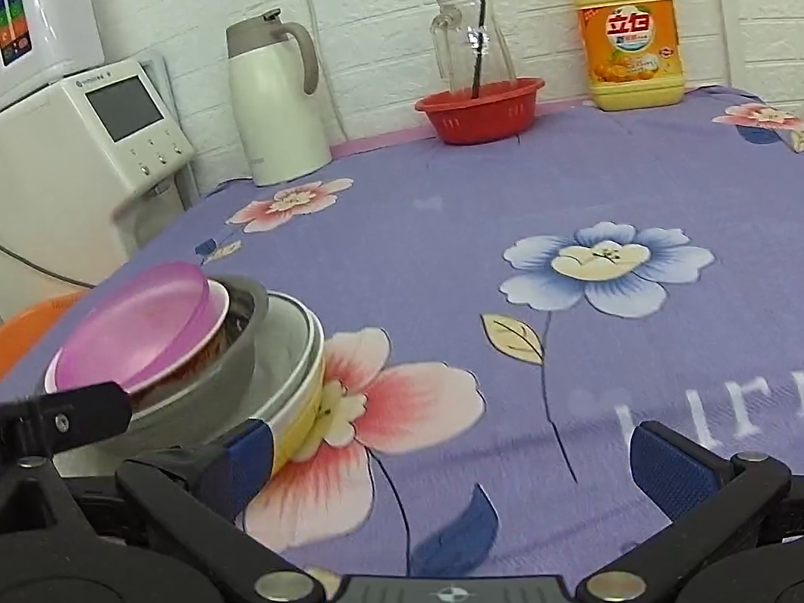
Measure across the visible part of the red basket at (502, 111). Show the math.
True span ≈ 14.2 cm
Opposite edges: (431, 122), (535, 104)
Span in pixels = √((535 − 431)² + (122 − 104)²) = 106 px
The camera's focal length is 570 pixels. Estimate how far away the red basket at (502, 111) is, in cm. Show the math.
Depth = focal length × true span ÷ span in pixels = 570 × 14.2 ÷ 106 = 76.4 cm
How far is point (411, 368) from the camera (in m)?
0.30
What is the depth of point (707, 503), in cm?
7.4
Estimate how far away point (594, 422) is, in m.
0.23
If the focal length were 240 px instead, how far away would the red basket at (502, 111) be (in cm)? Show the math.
Depth = focal length × true span ÷ span in pixels = 240 × 14.2 ÷ 106 = 32.2 cm
